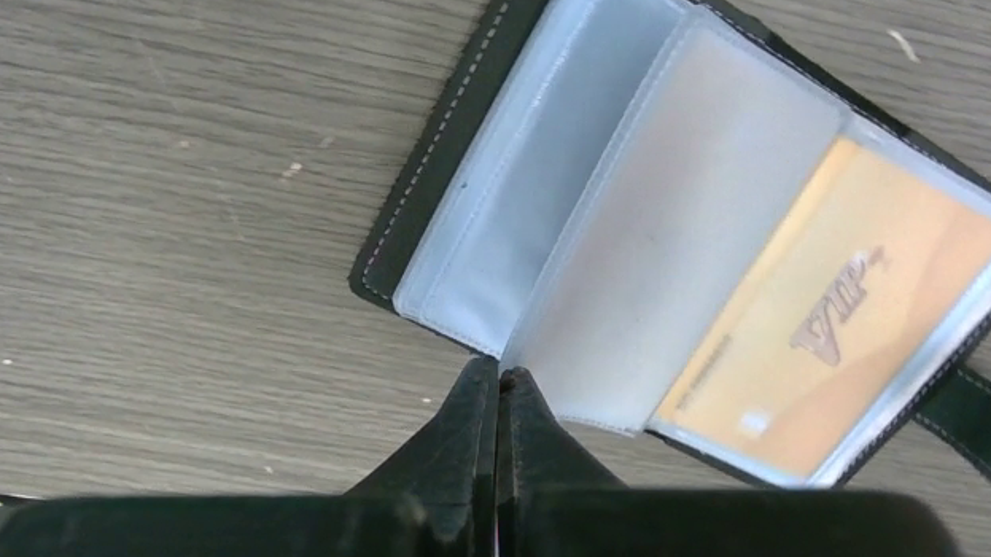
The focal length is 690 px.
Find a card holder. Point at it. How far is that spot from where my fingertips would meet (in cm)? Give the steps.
Where the fingertips would meet: pixel (499, 383), depth ≈ 14.9 cm
Card holder: pixel (505, 258), depth ≈ 17.2 cm
Forward = object depth − fingertip depth = 17.2 − 14.9 = 2.3 cm
Right of the fingertips ≈ 0.1 cm
Down from the fingertips ≈ -2.8 cm
Straight-line distance = √(forward² + right² + down²) = √(2.3² + 0.1² + (-2.8)²) = 3.6 cm
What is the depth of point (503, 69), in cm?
15.9
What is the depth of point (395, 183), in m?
0.171
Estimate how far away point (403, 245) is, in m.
0.176
